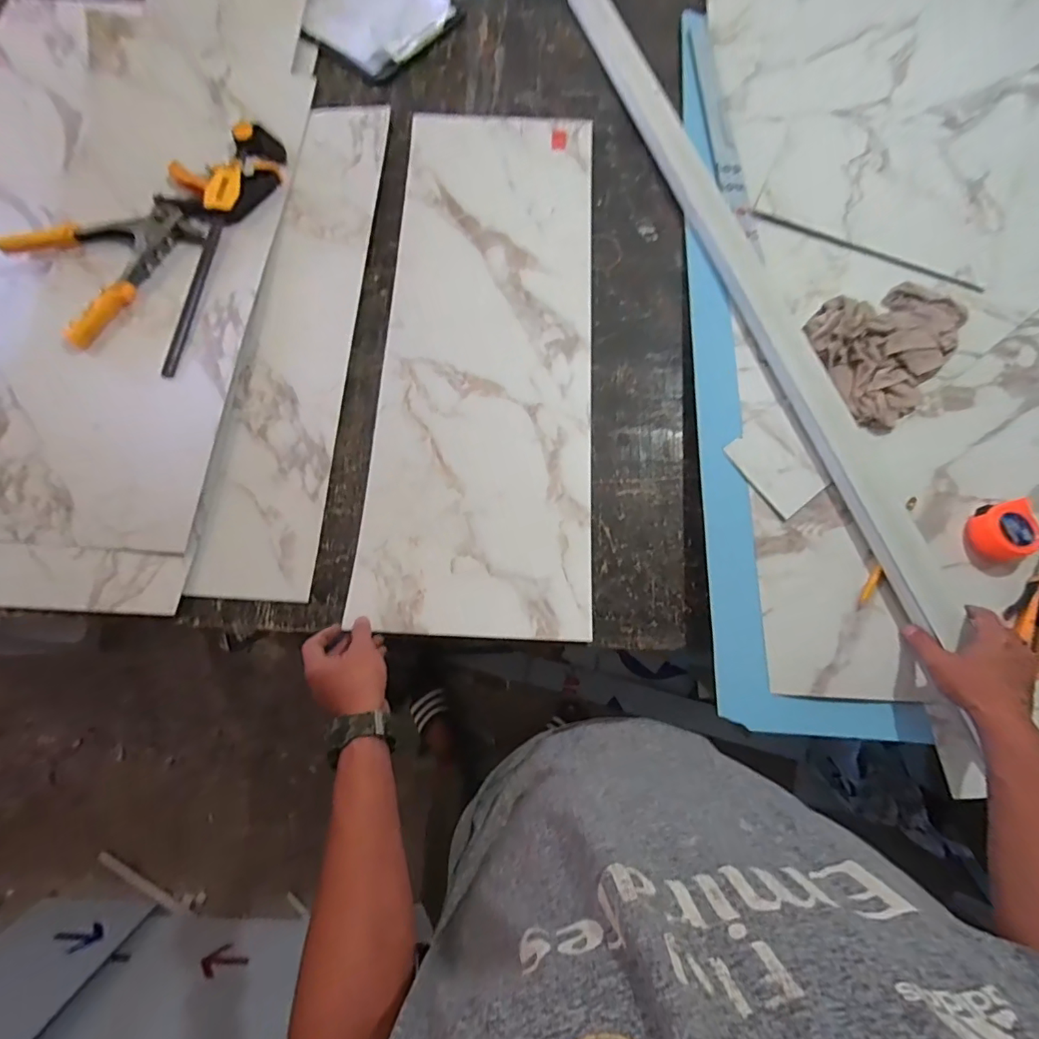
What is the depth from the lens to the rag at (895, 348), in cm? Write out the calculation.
Edges: (947, 296), (858, 425)
Real size parallel to the image plane ≈ 22.1 cm
Apparent size = √((947 - 858)² + (425 - 296)²) = 157 px
Focal length ≈ 510 px
Depth = focal length × real size / apparent size = 510 × 22.1 / 157 = 71.8 cm
